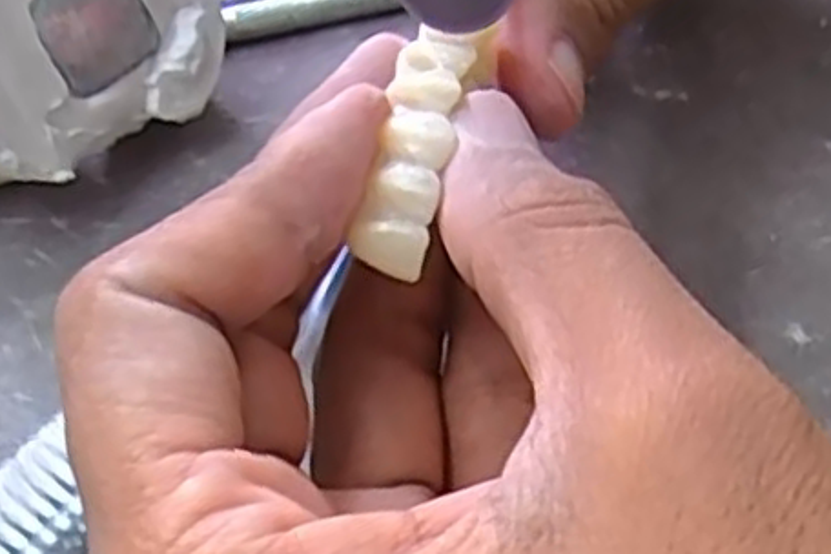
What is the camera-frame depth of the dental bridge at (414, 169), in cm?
14.3
